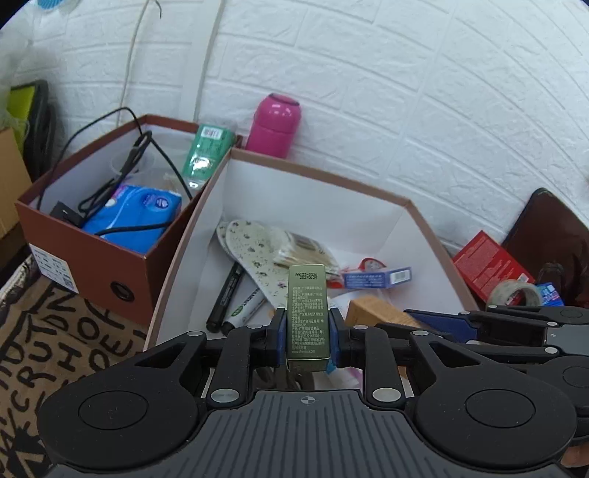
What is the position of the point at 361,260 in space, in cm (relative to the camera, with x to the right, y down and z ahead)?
(8.5, 1.7, 41.2)

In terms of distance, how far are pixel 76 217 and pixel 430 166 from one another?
0.498 metres

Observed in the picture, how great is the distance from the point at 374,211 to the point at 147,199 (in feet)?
0.969

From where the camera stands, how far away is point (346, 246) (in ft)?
1.357

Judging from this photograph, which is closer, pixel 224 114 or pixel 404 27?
pixel 404 27

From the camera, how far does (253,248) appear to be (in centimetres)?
32.3

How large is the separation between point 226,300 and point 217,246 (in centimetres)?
9.5

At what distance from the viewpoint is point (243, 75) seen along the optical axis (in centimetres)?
34.4

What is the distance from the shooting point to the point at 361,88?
1.144 ft

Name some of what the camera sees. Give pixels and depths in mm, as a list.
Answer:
- blue tissue pack (136, 213): 250 mm
- open white-lined container (320, 173): 343 mm
- red box (490, 265): 375 mm
- barcode (211, 133): 326 mm
- speckled insole (254, 254): 314 mm
- olive-green carton (307, 313): 140 mm

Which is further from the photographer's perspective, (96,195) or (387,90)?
(387,90)

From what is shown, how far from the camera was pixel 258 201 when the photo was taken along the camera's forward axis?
1.191 feet

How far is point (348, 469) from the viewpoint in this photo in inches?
1.47

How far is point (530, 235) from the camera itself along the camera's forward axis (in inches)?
17.58

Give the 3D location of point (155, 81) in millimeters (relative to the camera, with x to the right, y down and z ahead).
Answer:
(-248, -278, 341)

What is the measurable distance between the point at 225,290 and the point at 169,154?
274 mm

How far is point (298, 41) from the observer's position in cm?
31.0

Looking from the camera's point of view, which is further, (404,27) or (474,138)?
(474,138)
